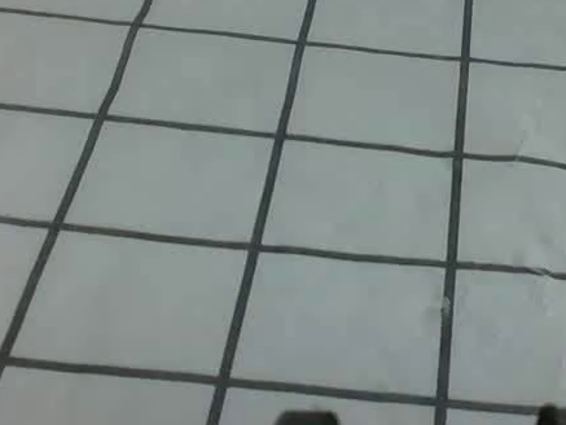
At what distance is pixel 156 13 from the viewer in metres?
0.363

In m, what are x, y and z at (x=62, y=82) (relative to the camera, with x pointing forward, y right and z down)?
(0.339, -0.062, -0.037)

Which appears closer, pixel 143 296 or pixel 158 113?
pixel 143 296

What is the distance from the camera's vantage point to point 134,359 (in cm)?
27.1

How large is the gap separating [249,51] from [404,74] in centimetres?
4.7

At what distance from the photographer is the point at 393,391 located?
10.38 inches

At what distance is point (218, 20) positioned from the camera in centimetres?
36.1

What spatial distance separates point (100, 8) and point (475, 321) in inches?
6.34

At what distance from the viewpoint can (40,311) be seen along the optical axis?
28.1cm

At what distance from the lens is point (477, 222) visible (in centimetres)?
30.0

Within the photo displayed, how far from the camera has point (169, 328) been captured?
0.277 m

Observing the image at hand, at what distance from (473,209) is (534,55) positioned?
0.071 metres

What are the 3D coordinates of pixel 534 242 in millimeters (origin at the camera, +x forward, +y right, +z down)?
(295, 64, 8)

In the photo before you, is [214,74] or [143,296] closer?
[143,296]

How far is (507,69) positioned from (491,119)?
2.4cm

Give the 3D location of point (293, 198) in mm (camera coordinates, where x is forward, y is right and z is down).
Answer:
(307, 3, -4)

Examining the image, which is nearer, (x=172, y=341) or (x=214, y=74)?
(x=172, y=341)

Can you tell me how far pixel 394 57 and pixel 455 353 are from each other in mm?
112

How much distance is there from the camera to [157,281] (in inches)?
11.29

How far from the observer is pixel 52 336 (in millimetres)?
276

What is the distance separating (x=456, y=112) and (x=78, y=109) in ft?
0.348
